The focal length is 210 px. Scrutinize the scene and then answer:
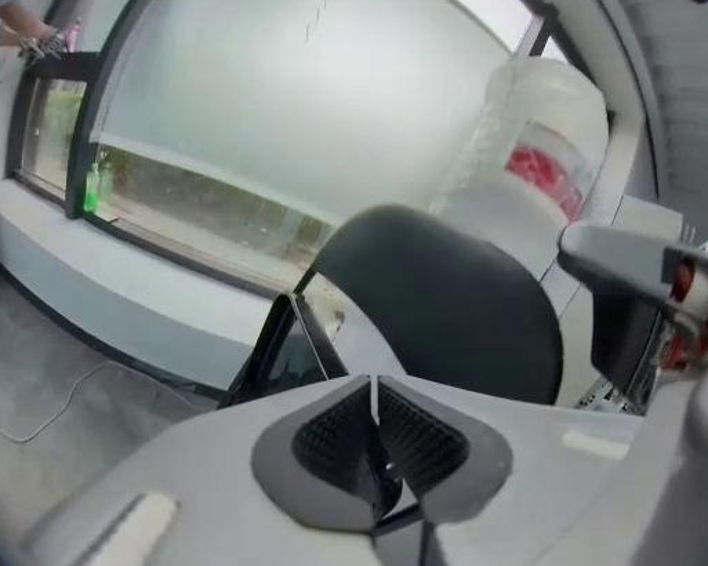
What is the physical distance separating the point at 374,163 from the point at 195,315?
0.84 m

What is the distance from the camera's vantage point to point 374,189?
2.584 feet

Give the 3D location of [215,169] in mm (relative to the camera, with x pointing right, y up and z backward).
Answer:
(-533, 424, -661)

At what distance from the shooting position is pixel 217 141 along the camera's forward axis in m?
0.61

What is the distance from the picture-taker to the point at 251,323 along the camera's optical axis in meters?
0.71

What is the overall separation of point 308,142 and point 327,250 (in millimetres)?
539

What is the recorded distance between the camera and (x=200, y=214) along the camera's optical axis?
74.9 centimetres

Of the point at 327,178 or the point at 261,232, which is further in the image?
the point at 261,232

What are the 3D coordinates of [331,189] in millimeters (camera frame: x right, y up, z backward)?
(-90, 362, -768)

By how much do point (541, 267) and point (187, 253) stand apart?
111.4cm

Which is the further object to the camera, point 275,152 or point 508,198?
point 275,152

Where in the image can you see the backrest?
[460, 309]

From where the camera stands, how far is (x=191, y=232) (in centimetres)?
77.6

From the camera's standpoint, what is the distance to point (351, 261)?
1.098ft

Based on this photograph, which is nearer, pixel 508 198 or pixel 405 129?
pixel 508 198

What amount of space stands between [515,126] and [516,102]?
0.148ft

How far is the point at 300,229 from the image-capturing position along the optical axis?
0.85m

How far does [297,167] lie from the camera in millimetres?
709
